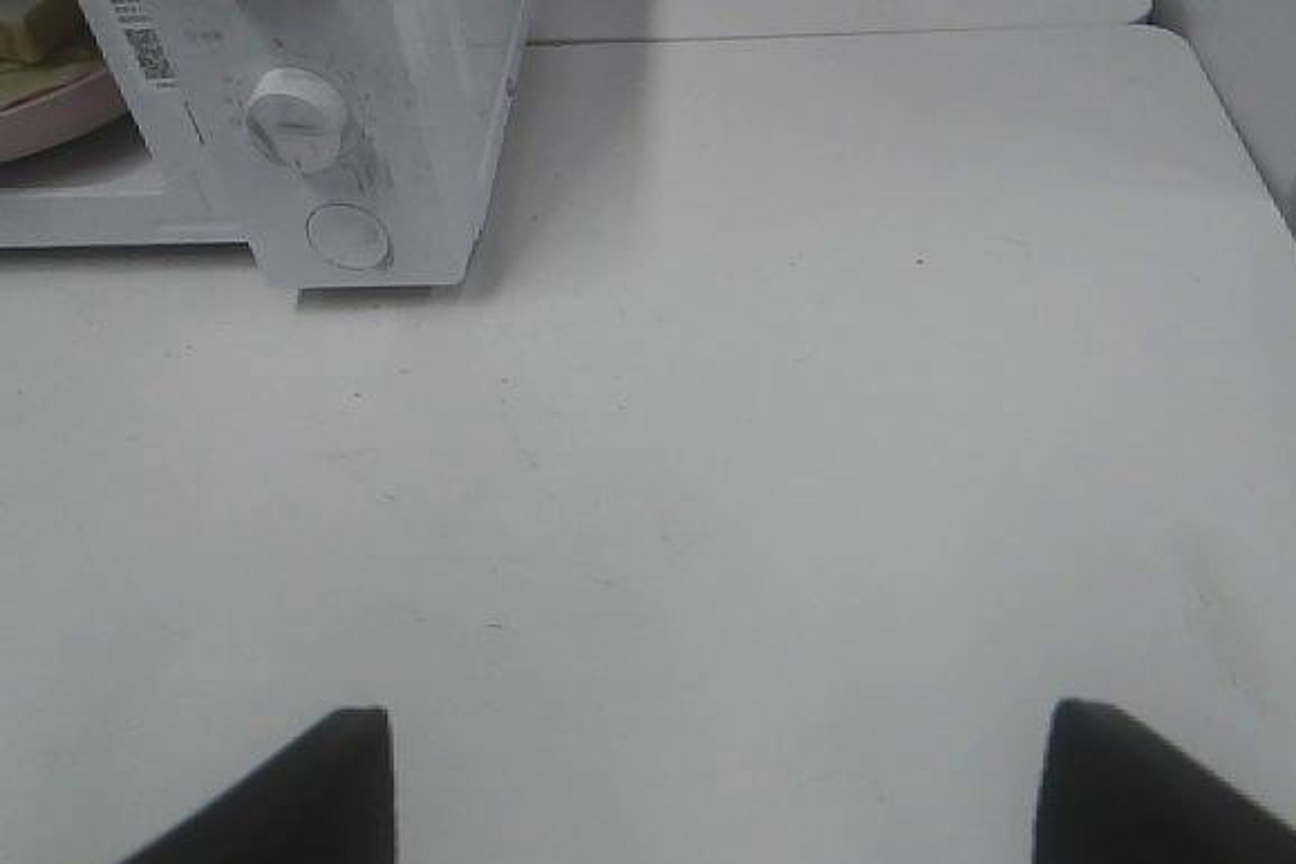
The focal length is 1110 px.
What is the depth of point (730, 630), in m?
0.418
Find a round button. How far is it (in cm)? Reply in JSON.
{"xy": [345, 236], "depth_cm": 49.9}
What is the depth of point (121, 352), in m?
0.527
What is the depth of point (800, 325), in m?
0.524
